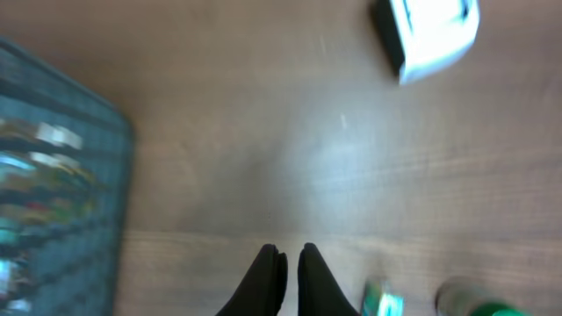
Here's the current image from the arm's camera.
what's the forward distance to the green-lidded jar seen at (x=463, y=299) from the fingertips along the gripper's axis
0.146 m
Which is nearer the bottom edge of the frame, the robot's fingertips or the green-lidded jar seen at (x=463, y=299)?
the green-lidded jar seen at (x=463, y=299)
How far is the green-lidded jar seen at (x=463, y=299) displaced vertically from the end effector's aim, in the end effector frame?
0.211 m down
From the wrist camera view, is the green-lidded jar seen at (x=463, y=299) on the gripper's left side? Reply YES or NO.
NO
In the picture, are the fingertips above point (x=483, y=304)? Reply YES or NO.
YES
